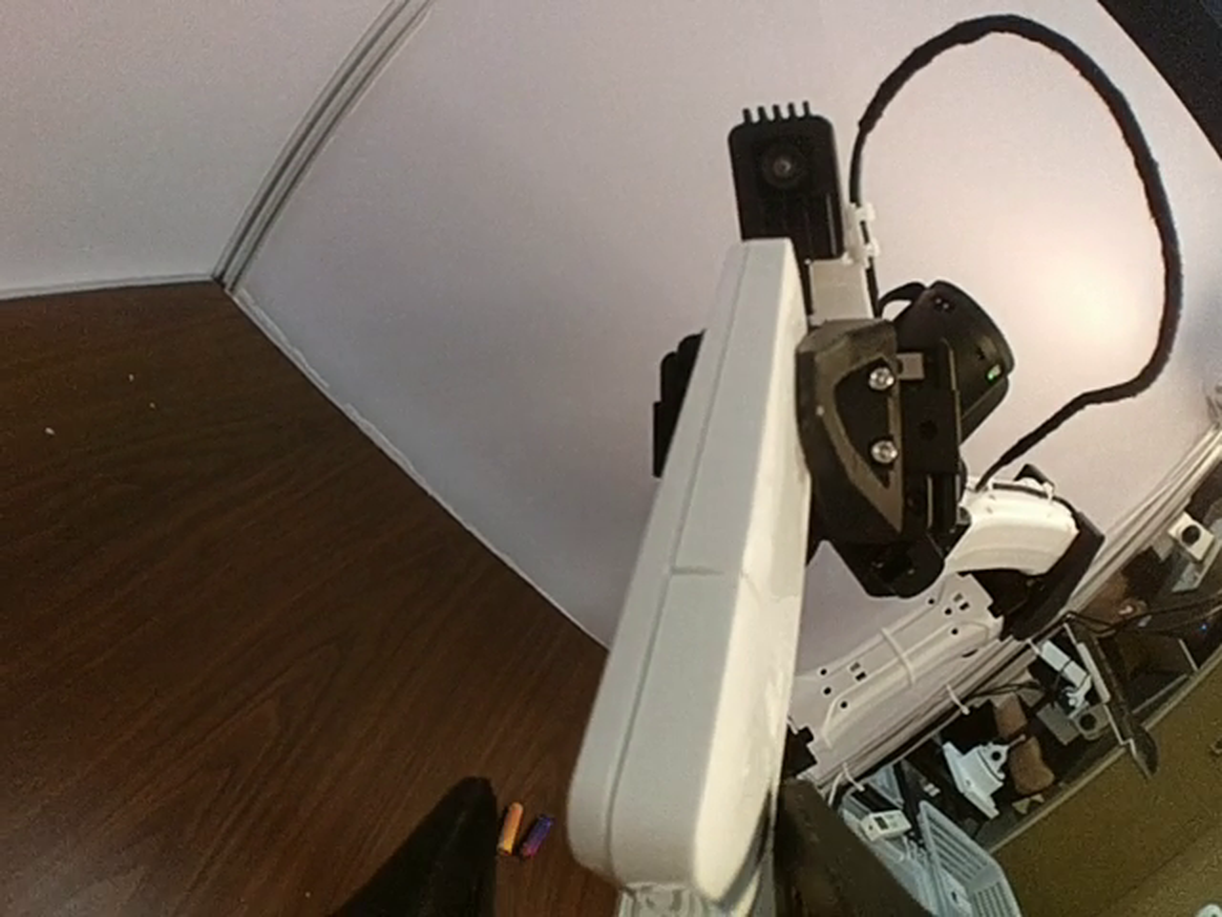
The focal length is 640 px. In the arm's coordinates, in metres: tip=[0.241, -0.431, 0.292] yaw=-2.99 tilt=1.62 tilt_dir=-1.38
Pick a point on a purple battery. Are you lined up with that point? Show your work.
Purple battery: pixel (537, 835)
Going straight down, the gripper lands at: (634, 810)
Gap right in the picture ≈ 0.140 m (measured parallel to the ground, though from here the point appears left of the landing spot)
Gap up in the picture ≈ 0.221 m (measured parallel to the ground, though from here the point appears below the landing spot)
Picture right, in the arm's axes = (cos(yaw), sin(yaw)) = (cos(-2.99), sin(-2.99)) = (-0.989, -0.151)
Picture up, in the arm's axes = (-sin(yaw), cos(yaw)) = (0.151, -0.989)
Move = gap right × picture right + gap up × picture up = 0.140 × (-0.989, -0.151) + 0.221 × (0.151, -0.989) = (-0.105, -0.240) m
Goal = tip + move = (0.241, -0.431) + (-0.105, -0.240) = (0.136, -0.671) m
Length of the move = √((-0.105)² + (-0.240)²) = 0.262 m
Lined up (within 0.02 m)? 0.262 ≥ 0.02, so no
